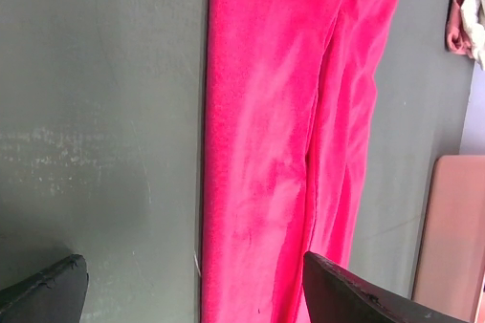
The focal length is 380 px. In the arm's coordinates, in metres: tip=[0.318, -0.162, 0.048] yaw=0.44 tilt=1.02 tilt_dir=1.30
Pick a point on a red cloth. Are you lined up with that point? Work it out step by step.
Red cloth: pixel (296, 51)
Where the gripper would land, going straight down: (137, 247)
Error right in the picture: about 0.113 m
Error up in the picture: about 0.103 m
Picture right, in the arm's axes = (cos(yaw), sin(yaw)) = (cos(0.44), sin(0.44)) = (0.905, 0.426)
Picture up, in the arm's axes = (-sin(yaw), cos(yaw)) = (-0.426, 0.905)
Move = error right * picture right + error up * picture up = 0.113 * (0.905, 0.426) + 0.103 * (-0.426, 0.905) = (0.058, 0.141) m
New position = tip + move = (0.318, -0.162) + (0.058, 0.141) = (0.376, -0.021) m
Distance to move = sqrt(0.058^2 + 0.141^2) = 0.152 m
Lined up (within 0.02 m)? 0.152 >= 0.02, so no
